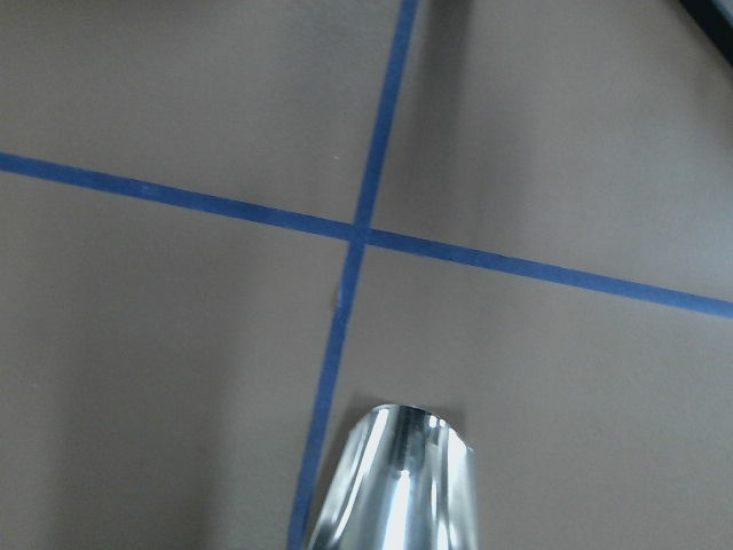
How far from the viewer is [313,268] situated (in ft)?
1.014

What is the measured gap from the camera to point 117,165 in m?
0.297

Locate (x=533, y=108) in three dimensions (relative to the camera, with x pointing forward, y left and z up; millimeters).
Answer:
(323, -101, 101)

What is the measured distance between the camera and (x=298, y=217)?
308 millimetres

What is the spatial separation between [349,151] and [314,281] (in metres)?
0.079

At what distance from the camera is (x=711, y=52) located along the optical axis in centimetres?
33.5

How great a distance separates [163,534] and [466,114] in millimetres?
301

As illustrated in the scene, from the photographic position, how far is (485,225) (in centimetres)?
32.0

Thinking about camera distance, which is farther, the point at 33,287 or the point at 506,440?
the point at 506,440

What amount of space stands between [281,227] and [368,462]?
0.469 ft

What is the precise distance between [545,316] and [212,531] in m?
0.233

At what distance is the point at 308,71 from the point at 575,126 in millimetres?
165

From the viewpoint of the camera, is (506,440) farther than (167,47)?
Yes

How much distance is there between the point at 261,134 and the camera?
305 mm

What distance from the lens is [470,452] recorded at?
314mm

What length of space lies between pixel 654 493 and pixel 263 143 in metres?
0.322

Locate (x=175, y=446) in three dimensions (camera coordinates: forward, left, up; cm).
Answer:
(30.1, 10.9, -9.8)

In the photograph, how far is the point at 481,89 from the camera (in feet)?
1.047

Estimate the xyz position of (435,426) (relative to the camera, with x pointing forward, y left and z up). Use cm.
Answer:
(30.8, -4.0, -8.9)

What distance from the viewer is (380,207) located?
1.027ft
